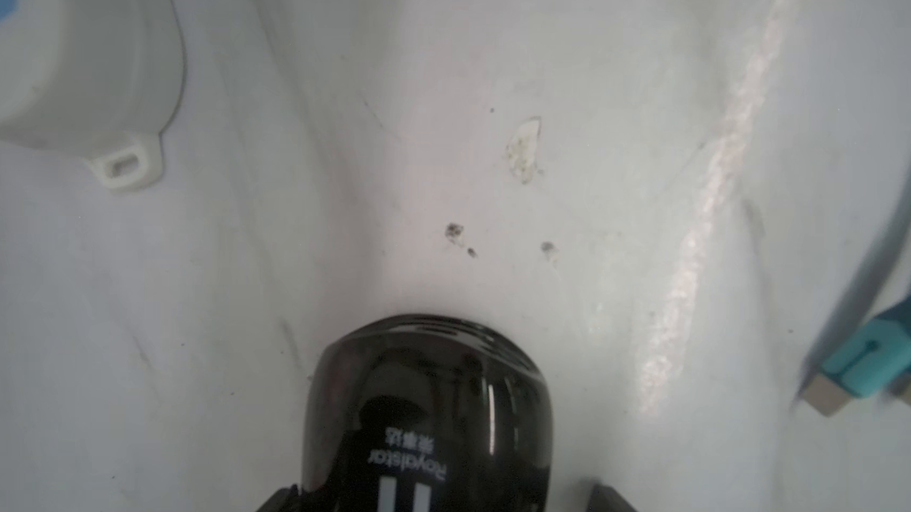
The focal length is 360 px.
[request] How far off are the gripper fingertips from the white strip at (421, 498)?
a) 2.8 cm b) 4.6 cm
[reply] a)
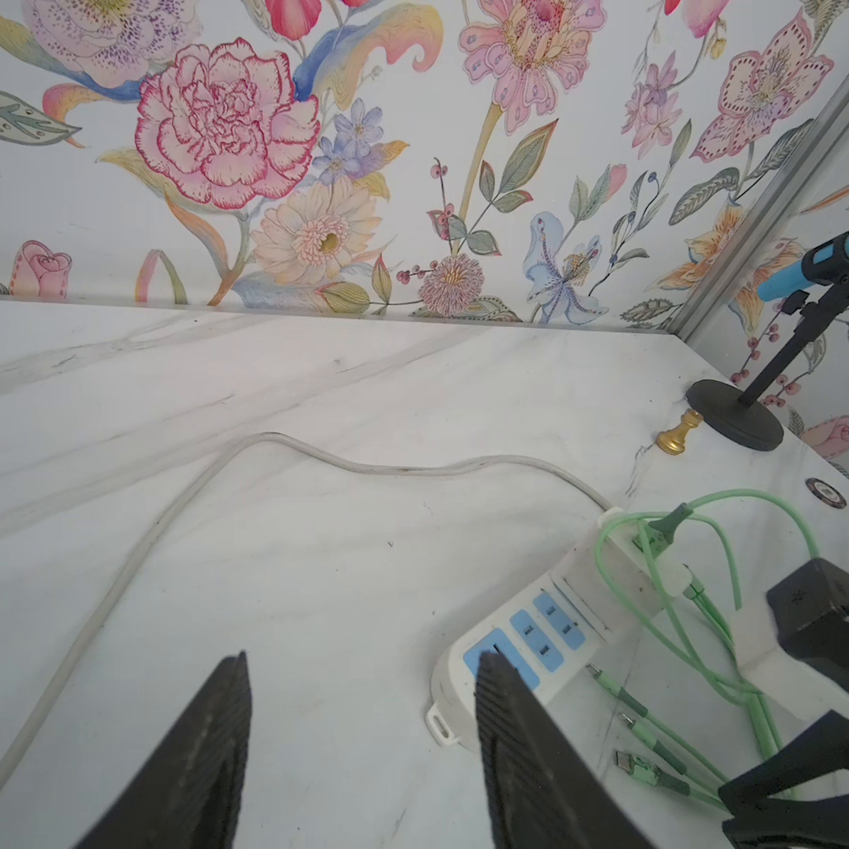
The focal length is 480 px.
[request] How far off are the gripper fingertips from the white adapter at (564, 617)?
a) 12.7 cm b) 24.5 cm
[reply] b)
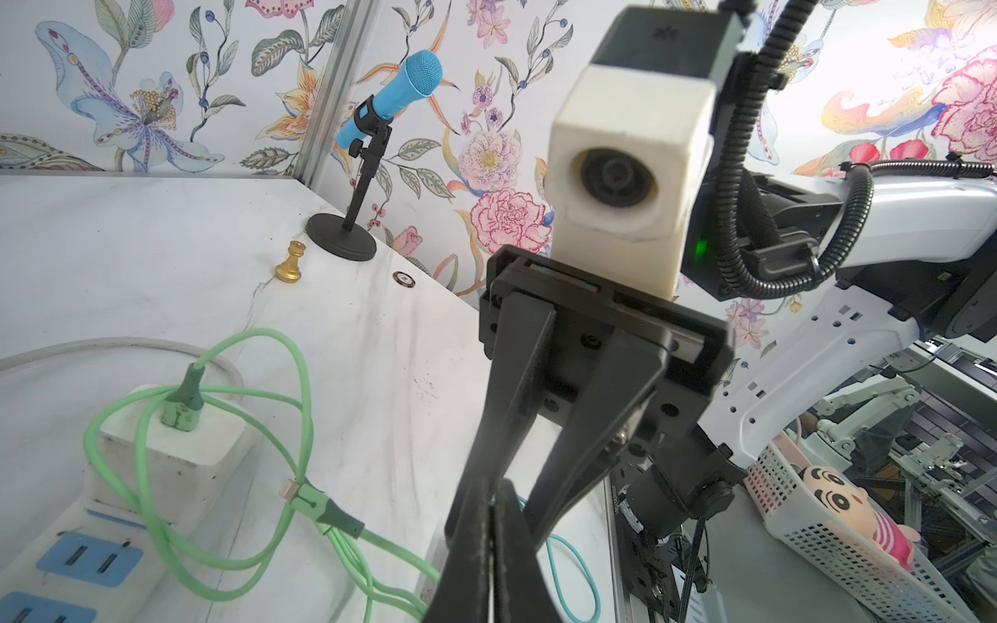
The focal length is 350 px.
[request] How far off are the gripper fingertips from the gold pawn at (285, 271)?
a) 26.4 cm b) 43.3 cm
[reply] b)
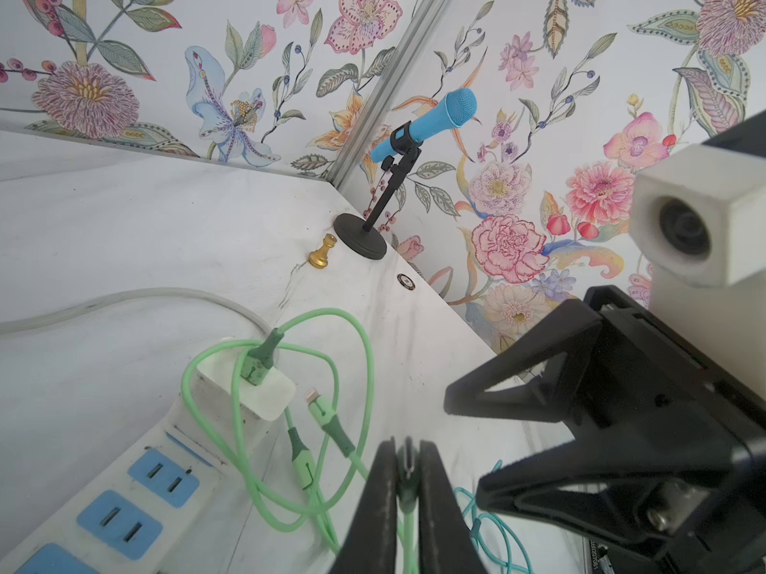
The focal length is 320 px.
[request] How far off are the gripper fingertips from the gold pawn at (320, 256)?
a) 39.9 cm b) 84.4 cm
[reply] a)
